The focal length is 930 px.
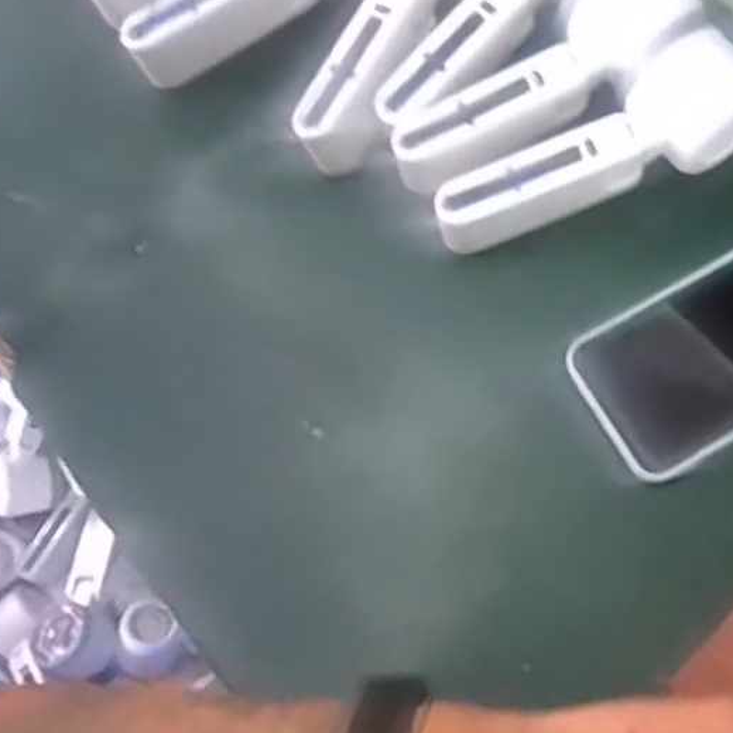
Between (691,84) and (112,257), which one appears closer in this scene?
(691,84)

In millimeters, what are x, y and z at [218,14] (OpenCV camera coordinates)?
(-75, -178, 469)

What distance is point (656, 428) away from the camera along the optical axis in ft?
1.332

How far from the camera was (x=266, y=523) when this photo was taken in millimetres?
425

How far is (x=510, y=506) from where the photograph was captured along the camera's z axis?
1.358 feet

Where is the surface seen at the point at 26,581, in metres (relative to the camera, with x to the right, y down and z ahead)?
(-0.310, 0.195, 0.922)

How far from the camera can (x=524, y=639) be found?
40.1 cm

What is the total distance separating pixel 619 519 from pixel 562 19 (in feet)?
0.782

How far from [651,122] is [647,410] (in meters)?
0.133

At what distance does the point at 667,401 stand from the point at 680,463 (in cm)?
2.9

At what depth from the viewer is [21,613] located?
3.031 ft

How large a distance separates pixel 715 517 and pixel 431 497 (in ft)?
0.407

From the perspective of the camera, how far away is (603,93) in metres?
0.443

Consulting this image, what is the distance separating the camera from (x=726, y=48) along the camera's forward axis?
15.65 inches

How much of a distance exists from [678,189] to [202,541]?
0.908 ft

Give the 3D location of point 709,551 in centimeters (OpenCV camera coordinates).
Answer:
(14.7, 7.9, 39.1)

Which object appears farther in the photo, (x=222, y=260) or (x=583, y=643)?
(x=222, y=260)

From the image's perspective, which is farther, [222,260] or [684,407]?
[222,260]

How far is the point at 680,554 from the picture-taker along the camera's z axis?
394 mm

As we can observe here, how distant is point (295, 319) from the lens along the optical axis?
1.468 feet

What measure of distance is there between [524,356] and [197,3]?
24.0cm
